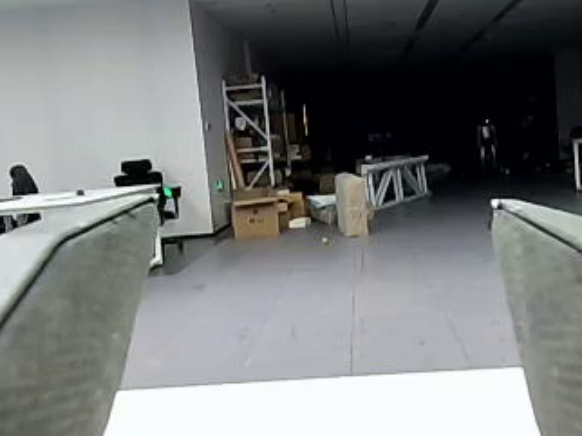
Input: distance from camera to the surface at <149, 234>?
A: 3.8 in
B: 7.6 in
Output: A
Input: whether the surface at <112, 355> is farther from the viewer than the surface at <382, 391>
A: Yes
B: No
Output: B
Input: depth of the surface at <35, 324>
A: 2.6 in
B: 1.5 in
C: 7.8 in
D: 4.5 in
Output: A
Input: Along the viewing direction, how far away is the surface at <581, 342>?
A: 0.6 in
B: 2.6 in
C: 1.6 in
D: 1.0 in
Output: B
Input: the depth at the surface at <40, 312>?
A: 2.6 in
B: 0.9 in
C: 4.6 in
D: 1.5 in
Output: A
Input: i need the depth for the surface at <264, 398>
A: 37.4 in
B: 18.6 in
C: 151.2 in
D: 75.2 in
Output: B
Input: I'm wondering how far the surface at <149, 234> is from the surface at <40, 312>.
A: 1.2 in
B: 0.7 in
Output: A
